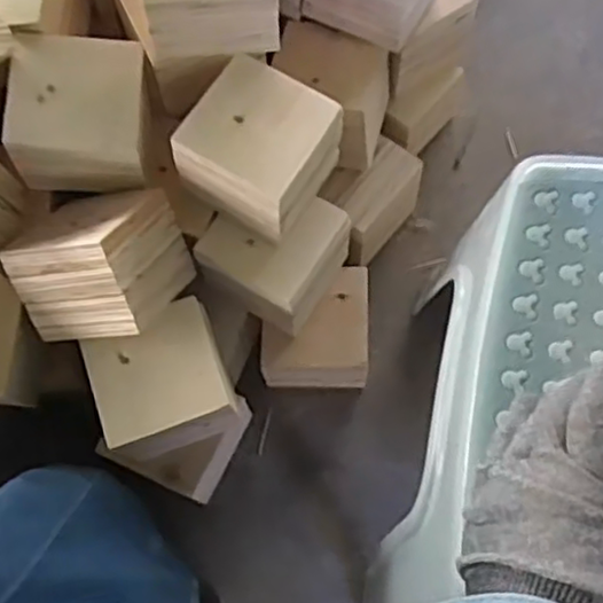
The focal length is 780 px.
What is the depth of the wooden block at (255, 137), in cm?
59.8
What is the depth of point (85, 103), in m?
0.578
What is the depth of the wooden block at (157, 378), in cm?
61.8
